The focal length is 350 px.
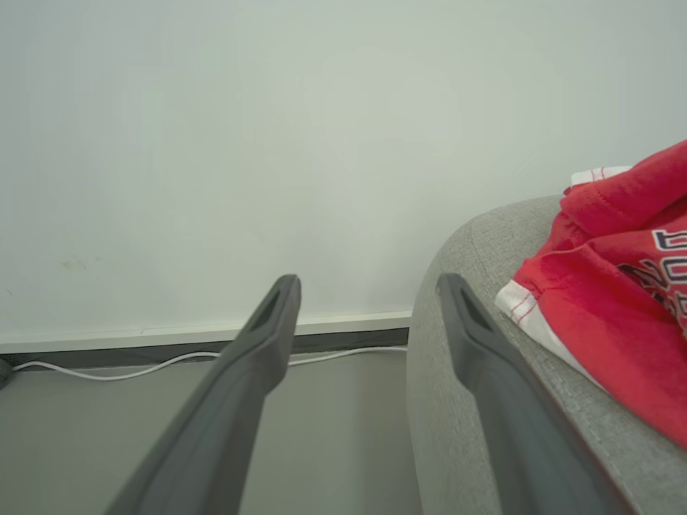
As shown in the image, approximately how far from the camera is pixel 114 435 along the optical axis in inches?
17.89

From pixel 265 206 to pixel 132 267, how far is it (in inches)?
7.88

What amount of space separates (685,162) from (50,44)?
476 millimetres

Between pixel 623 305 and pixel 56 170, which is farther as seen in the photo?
pixel 56 170

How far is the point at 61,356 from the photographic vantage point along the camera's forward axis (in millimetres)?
538

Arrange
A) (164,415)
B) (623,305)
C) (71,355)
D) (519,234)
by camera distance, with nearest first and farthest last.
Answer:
(623,305), (519,234), (164,415), (71,355)

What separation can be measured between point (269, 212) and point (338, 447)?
28.9 centimetres

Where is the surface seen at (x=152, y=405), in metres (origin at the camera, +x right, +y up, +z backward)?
(-0.260, -0.203, -0.486)

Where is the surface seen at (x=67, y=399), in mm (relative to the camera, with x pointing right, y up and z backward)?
(-393, -203, -505)

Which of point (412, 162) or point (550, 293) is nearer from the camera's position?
point (550, 293)

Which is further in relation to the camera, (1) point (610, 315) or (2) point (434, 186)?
(2) point (434, 186)

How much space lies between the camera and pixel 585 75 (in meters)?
0.338

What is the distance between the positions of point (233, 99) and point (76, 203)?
9.04 inches

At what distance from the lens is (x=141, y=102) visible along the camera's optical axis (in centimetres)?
35.3

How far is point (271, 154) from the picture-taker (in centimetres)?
38.6

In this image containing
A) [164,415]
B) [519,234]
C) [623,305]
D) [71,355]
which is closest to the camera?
[623,305]

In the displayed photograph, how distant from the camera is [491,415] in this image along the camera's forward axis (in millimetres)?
72

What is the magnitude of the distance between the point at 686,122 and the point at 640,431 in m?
0.429

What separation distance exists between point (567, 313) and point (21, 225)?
563mm

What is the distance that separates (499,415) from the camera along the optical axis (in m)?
0.067

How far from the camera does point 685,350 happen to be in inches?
4.45

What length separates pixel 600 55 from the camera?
1.073 ft

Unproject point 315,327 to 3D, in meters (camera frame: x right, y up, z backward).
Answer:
(-0.039, -0.101, -0.506)
